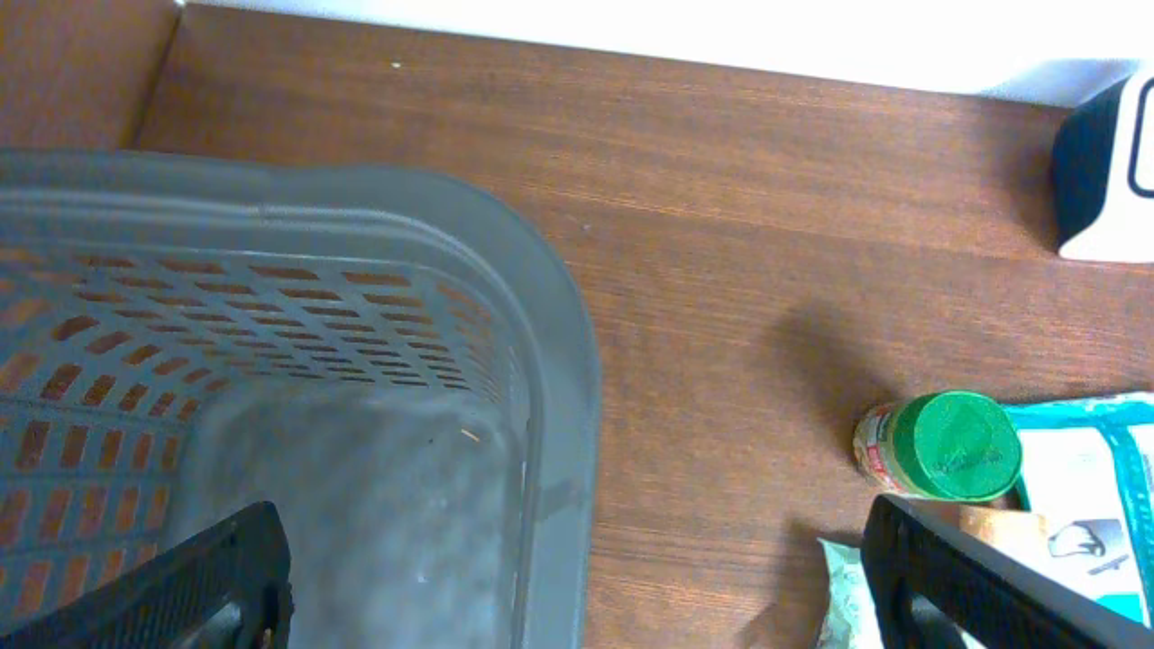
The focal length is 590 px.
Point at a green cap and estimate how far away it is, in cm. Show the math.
Pixel: (956, 435)
Edge pixels: (957, 392), (957, 498)
Size in pixels = 498 - 392 = 106 px
Real size ≈ 6.4 cm
Depth = focal length × real size / size in pixels = 590 × 6.4 / 106 = 35.6 cm
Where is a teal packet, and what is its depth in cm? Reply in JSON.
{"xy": [1088, 435], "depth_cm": 42.1}
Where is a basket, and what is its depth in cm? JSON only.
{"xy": [298, 336], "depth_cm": 30.1}
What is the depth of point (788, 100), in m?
0.51
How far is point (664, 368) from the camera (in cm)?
45.1
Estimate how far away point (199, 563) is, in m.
0.08
